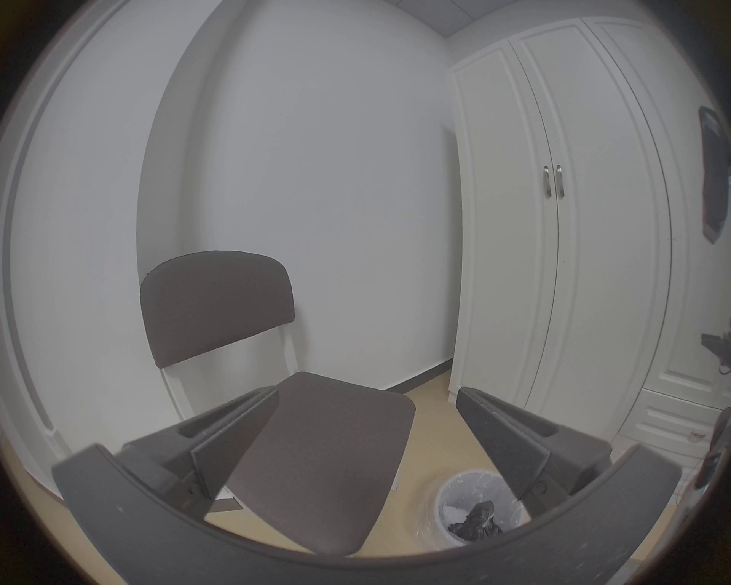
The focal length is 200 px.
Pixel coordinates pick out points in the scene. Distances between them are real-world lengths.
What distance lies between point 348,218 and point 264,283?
1.414 feet

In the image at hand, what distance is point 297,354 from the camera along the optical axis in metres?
0.72

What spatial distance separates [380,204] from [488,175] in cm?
47.0

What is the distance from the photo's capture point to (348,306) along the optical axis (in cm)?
80.4

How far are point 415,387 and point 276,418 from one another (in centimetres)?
94.4

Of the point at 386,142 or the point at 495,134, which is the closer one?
the point at 495,134

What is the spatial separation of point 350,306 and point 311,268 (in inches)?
8.79

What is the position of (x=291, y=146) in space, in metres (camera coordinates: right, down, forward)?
(-0.266, -0.534, 0.580)

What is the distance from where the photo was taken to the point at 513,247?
60.4 centimetres

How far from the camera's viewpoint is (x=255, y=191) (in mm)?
559

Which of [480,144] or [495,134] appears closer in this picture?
[495,134]

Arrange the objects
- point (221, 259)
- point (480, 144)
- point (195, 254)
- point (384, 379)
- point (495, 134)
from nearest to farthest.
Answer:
1. point (195, 254)
2. point (221, 259)
3. point (495, 134)
4. point (480, 144)
5. point (384, 379)

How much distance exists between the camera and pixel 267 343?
2.134 feet

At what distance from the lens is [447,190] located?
1010 mm

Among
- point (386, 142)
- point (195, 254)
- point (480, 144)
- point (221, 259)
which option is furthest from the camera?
point (386, 142)

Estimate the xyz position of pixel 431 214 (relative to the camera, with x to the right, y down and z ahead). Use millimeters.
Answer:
(356, -420, 965)

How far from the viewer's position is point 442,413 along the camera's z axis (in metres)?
0.88

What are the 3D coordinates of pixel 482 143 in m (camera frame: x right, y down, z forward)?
(0.489, -0.624, 0.608)

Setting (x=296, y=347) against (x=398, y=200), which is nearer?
(x=296, y=347)

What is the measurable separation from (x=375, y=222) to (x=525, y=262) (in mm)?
610

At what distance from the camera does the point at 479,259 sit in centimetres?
73.8

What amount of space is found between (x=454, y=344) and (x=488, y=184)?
99.9 cm

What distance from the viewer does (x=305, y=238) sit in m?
0.67
